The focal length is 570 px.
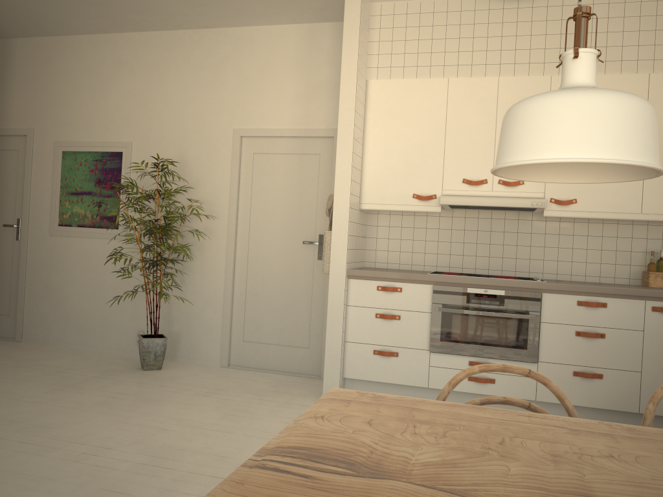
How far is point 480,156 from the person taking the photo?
4.01 meters

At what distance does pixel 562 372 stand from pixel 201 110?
3511mm

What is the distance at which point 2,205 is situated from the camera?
557cm

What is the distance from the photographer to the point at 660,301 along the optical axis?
11.5 feet

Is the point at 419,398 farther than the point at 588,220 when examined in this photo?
No

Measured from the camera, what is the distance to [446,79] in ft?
13.4

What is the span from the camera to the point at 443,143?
4080 millimetres

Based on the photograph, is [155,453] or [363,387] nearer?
[155,453]

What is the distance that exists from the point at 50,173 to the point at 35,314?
4.38ft

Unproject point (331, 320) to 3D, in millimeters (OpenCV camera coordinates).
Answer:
(-2, 528, 4000)

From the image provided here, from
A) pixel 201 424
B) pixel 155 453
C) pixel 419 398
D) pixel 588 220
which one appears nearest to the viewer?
pixel 419 398

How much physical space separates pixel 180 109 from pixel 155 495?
11.4ft

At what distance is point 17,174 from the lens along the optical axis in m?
5.51

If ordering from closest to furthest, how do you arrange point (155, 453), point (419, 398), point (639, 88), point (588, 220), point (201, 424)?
point (419, 398)
point (155, 453)
point (201, 424)
point (639, 88)
point (588, 220)

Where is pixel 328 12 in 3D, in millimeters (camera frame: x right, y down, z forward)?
(-23, -1806, 4473)

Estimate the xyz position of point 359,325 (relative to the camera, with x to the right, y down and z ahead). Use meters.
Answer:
(0.19, 0.57, 4.00)

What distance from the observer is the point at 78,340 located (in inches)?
208

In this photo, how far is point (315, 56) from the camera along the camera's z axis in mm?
4698

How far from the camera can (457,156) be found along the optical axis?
4.05m

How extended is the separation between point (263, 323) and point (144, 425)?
165cm

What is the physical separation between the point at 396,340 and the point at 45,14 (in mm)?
3971

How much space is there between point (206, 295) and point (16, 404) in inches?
67.8

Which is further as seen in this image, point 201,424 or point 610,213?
point 610,213
